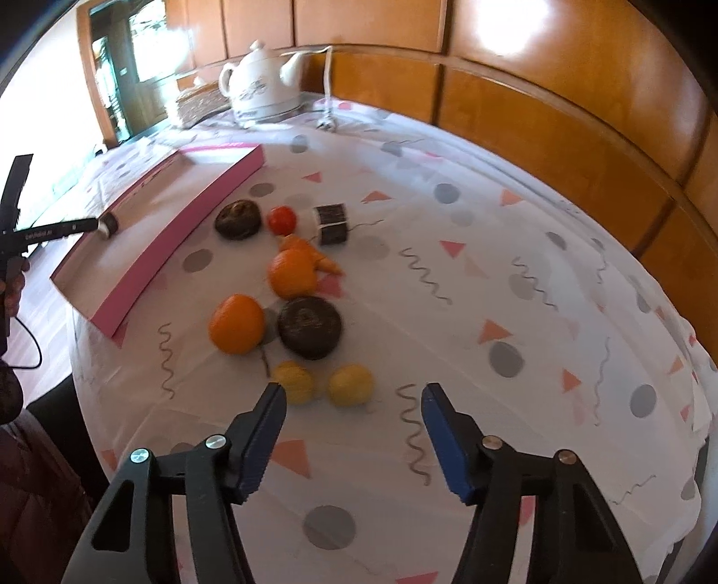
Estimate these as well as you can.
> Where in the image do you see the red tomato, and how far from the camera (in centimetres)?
282,219, 23.4 cm
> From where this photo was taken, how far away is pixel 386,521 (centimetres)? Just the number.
12.7
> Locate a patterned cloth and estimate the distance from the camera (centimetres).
494,279, 22.9 cm
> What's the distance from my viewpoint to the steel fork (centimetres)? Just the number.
No steel fork in this image
